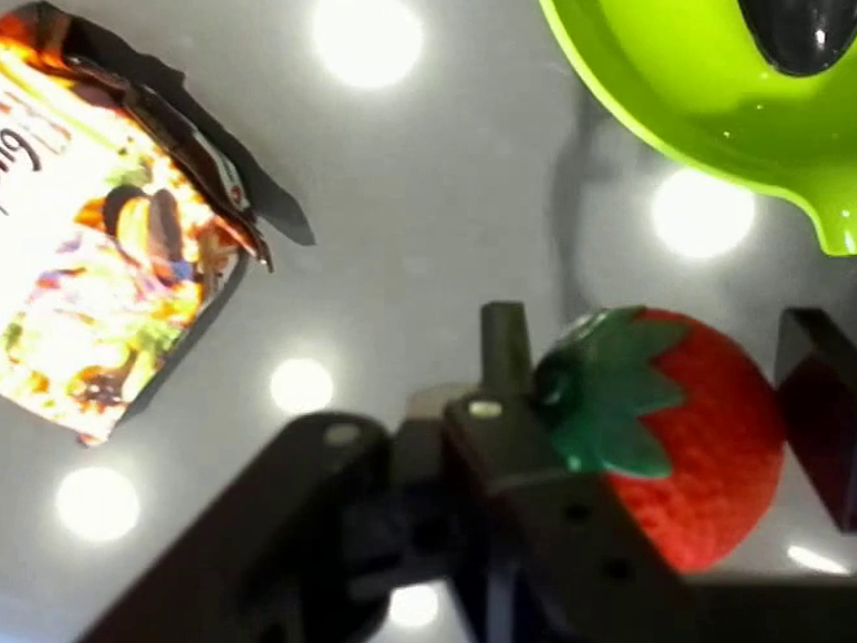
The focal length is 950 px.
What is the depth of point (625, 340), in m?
0.16
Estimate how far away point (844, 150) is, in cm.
31.5
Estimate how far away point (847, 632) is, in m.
0.09
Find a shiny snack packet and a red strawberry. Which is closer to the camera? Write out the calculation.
Shiny snack packet: at (48, 233), depth ≈ 35.3 cm
Red strawberry: at (651, 388), depth ≈ 14.7 cm
Depths: 14.7 < 35.3
Closer: red strawberry
